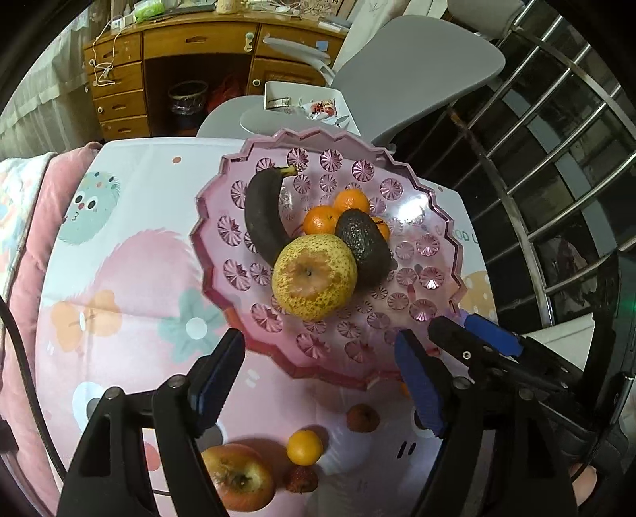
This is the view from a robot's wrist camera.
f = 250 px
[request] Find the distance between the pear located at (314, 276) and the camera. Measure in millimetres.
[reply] Close to 178 millimeters.
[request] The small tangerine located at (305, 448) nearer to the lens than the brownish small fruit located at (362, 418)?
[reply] Yes.
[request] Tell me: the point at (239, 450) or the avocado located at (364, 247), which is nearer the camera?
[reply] The point at (239, 450).
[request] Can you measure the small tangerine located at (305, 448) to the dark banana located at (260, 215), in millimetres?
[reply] I'd say 205 millimeters.
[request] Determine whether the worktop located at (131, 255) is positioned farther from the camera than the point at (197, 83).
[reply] No.
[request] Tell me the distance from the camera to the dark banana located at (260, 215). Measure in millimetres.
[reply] Close to 210 millimeters.
